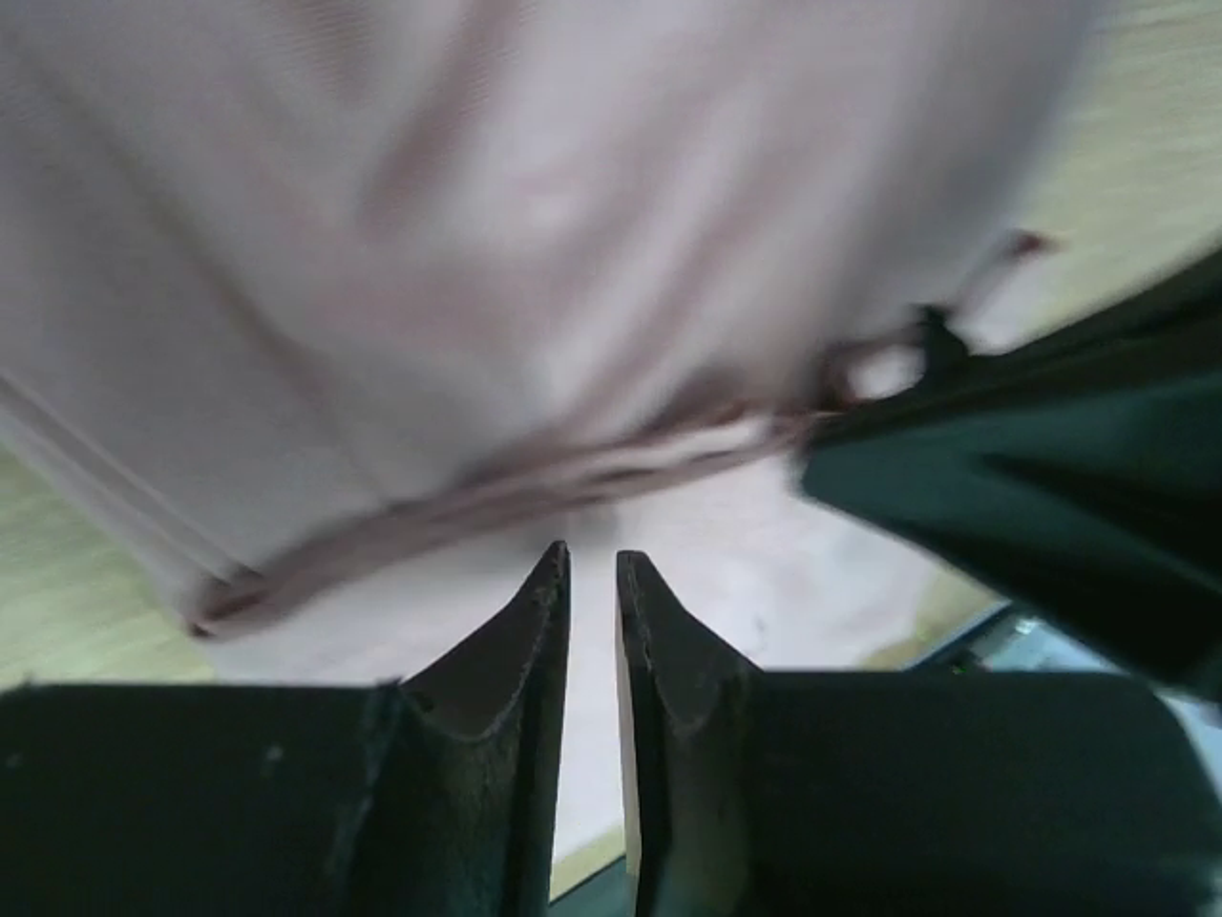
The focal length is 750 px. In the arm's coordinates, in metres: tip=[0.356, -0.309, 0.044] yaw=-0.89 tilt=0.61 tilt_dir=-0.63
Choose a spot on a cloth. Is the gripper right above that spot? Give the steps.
Cloth: pixel (384, 285)
Where the gripper would land: (576, 531)
Gap right in the picture ≈ -0.026 m
Gap up in the picture ≈ 0.061 m
Picture right, in the arm's axes = (cos(yaw), sin(yaw)) = (cos(-0.89), sin(-0.89)) = (0.629, -0.777)
Picture up, in the arm's axes = (-sin(yaw), cos(yaw)) = (0.777, 0.629)
Move = gap right · picture right + gap up · picture up = -0.026 · (0.629, -0.777) + 0.061 · (0.777, 0.629) = (0.031, 0.059) m
Target = tip + move = (0.356, -0.309) + (0.031, 0.059) = (0.387, -0.250) m
Distance to move = √(0.031² + 0.059²) = 0.067 m
Lined up (within 0.02 m)? 0.067 ≥ 0.02, so no
